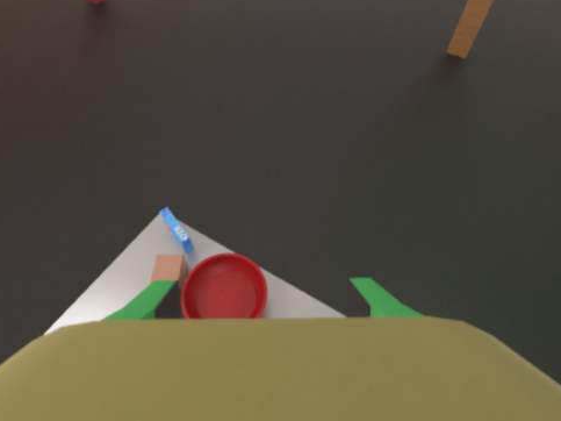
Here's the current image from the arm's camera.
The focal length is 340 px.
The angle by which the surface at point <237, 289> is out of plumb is 90°.
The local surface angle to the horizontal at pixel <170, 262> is 0°.
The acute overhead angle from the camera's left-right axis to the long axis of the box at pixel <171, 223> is 50°.
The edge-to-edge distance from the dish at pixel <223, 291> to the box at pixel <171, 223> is 38 mm.
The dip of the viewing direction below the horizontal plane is 56°.
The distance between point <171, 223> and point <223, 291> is 128 mm.
